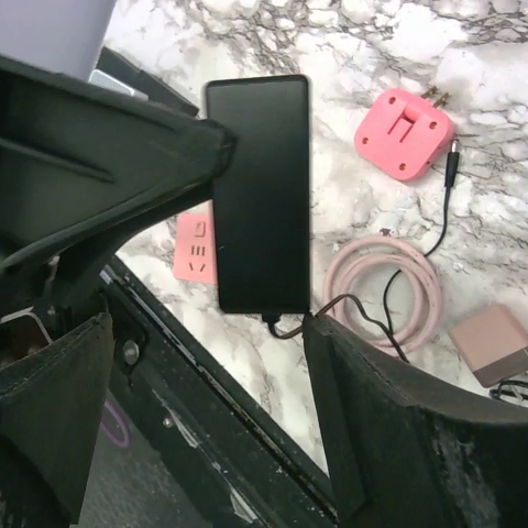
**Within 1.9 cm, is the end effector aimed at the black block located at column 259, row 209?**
no

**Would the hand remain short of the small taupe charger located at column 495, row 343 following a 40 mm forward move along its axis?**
yes

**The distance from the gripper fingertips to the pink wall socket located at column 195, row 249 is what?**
23.2 cm

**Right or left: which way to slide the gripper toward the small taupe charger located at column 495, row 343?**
right

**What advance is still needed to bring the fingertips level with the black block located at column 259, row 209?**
1.1 cm

